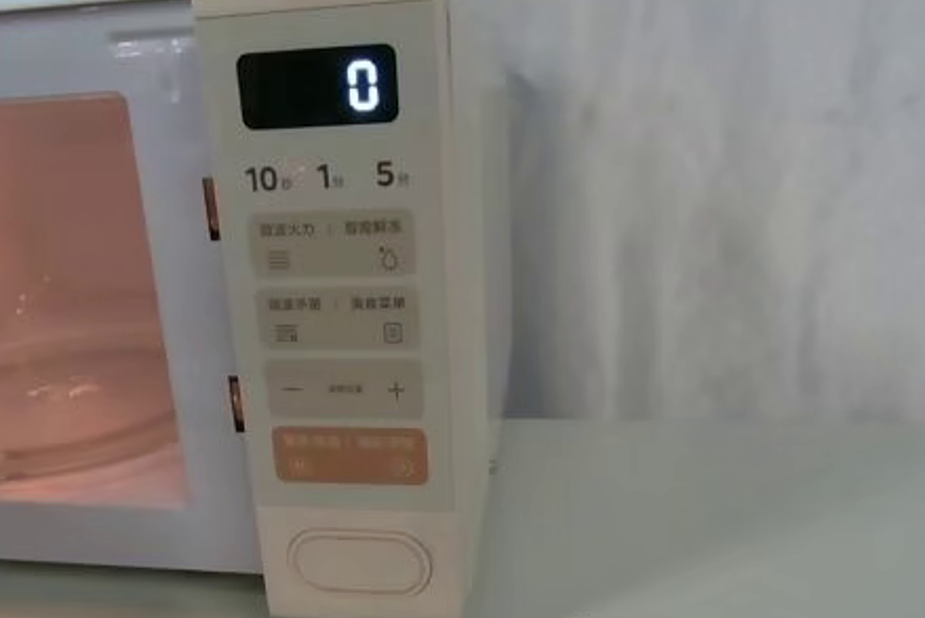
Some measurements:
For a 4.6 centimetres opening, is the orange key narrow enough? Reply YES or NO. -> YES
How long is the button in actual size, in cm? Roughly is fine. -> 6
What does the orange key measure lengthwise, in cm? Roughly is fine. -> 6
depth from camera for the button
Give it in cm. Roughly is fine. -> 32
